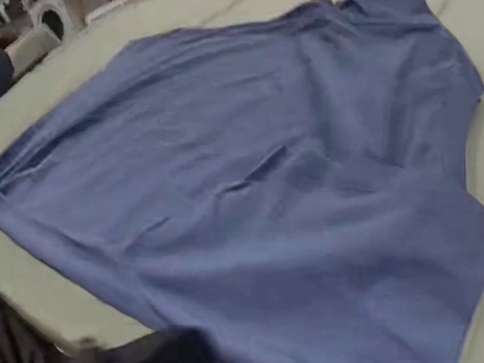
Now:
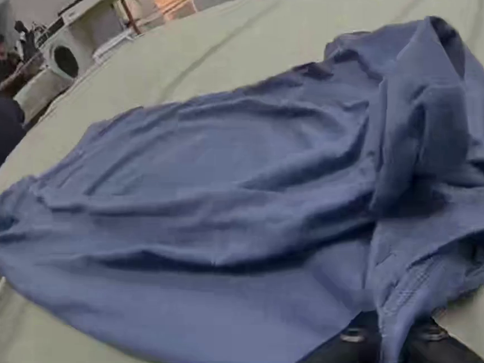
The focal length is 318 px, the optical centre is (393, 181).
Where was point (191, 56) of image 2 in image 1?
[206, 11]
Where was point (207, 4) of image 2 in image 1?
out of view
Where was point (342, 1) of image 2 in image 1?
out of view
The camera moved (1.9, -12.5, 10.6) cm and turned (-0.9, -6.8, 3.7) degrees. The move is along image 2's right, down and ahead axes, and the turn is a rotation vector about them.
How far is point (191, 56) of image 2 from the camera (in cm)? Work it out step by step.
Same point in image 1: (206, 11)
Lens distortion: too large to triangulate
Depth by eye ≈ 51.6 cm
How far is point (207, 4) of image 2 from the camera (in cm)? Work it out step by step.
Same point in image 1: out of view, so can't triangulate
Depth by eye ≈ 383.2 cm
